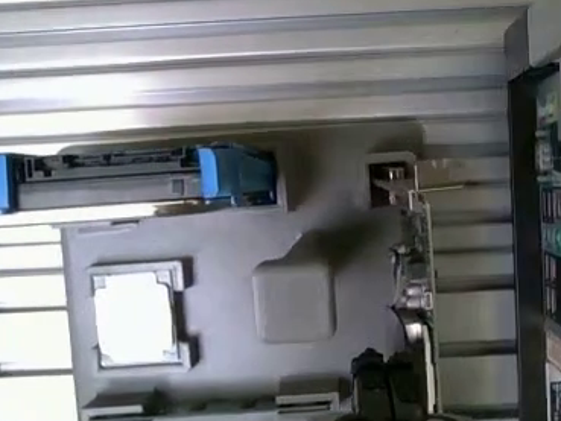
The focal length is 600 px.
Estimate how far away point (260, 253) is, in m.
0.349
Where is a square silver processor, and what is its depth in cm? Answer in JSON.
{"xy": [136, 321], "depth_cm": 33.8}
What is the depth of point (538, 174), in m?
0.332
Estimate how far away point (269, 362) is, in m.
0.352
